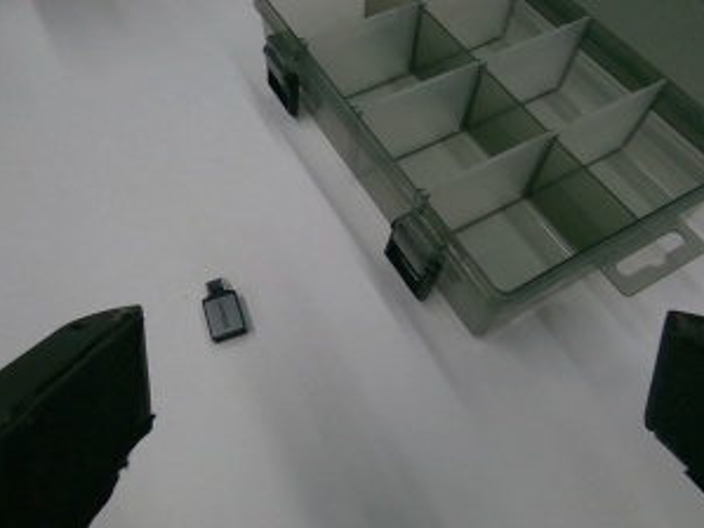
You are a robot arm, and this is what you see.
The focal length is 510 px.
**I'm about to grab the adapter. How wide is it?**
The width across the adapter works out to 17 mm.

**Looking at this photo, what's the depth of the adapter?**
Along the camera's viewing axis, the adapter is 205 mm out.

